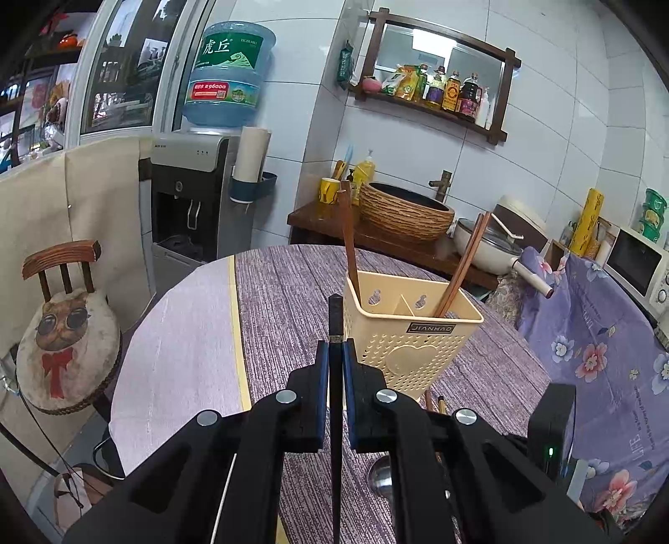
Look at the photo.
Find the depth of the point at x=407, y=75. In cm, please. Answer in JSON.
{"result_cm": 82.8}
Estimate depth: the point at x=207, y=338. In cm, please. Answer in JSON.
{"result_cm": 31.9}
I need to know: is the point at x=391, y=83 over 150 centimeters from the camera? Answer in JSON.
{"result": false}
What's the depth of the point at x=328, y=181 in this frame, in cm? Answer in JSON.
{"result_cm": 105.7}
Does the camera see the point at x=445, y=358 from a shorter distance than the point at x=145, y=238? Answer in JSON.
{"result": true}
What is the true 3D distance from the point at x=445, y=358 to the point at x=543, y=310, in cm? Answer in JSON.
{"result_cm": 75.5}
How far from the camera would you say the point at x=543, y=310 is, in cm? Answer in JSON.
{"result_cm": 68.9}
